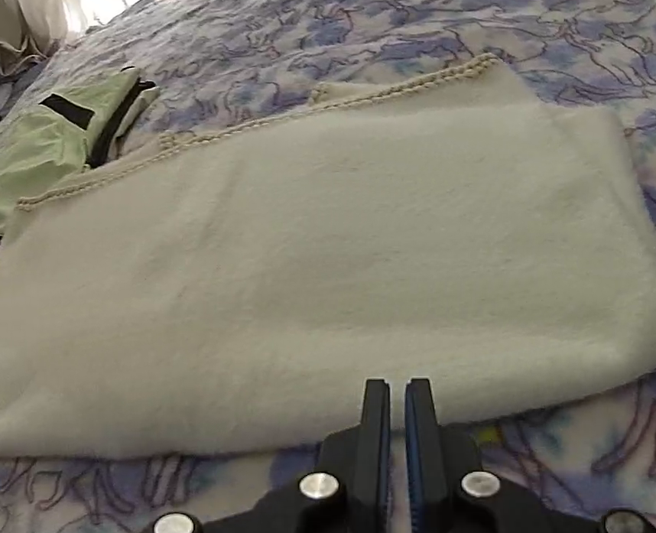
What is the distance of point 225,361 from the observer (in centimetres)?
23.4

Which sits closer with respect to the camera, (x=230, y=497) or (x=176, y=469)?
(x=230, y=497)

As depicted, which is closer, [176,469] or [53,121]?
[176,469]

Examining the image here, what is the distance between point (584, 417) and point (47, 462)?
33.5 centimetres

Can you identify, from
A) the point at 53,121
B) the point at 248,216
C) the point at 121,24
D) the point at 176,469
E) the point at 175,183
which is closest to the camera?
the point at 176,469

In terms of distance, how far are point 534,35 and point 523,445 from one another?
0.419m

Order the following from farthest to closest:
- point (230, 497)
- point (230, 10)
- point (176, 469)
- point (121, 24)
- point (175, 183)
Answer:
point (121, 24), point (230, 10), point (175, 183), point (176, 469), point (230, 497)

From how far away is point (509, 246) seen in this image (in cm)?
24.8

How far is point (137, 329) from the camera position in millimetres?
265

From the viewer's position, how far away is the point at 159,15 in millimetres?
983

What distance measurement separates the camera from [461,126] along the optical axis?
12.92 inches

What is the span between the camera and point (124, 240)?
338 mm

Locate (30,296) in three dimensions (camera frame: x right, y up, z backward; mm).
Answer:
(-268, -25, -357)

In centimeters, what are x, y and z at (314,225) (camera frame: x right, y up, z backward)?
(-0.8, 2.5, -28.6)

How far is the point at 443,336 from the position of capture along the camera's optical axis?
0.225 metres

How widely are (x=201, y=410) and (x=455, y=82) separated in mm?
330

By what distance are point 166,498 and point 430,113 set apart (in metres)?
0.324

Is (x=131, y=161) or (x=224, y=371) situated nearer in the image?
(x=224, y=371)

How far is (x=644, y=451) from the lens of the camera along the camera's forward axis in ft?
0.530

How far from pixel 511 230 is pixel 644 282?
83 millimetres

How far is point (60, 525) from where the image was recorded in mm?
228

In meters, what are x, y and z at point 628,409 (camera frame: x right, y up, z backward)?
(0.137, -0.067, -0.178)

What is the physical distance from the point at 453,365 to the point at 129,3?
5.127 ft
